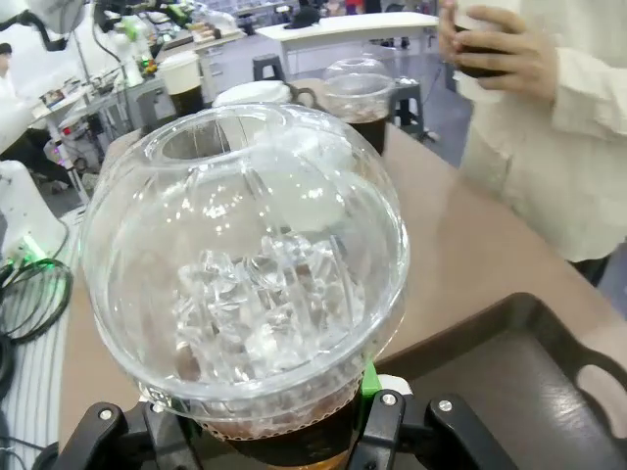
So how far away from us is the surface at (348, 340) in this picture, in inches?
Looks like 3 inches.
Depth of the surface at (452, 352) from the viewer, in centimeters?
Somewhere near 29 centimeters.
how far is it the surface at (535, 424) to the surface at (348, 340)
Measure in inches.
It's about 10 inches.
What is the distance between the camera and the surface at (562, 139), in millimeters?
Around 362 millimeters.
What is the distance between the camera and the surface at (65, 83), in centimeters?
The camera is 179 centimeters from the surface at (65, 83).
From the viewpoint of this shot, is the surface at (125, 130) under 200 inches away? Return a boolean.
True
